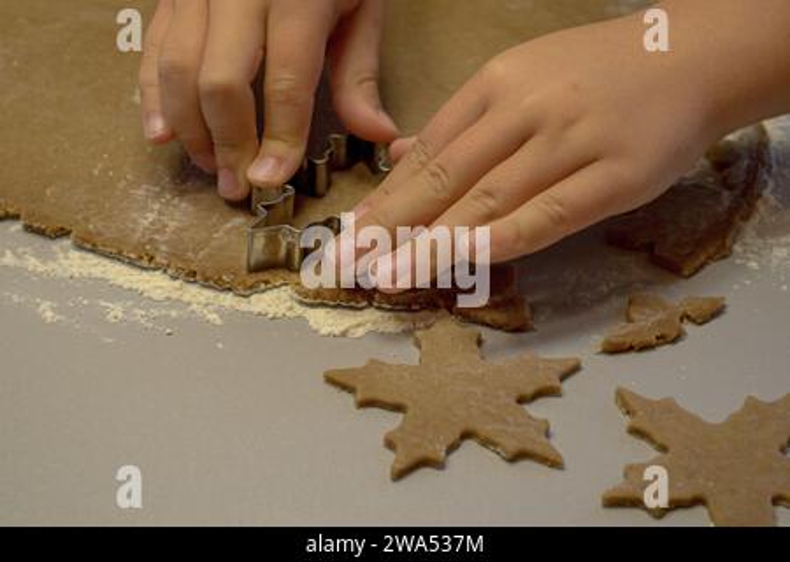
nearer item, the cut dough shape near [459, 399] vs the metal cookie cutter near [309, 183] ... the cut dough shape
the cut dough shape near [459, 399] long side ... 7 centimeters
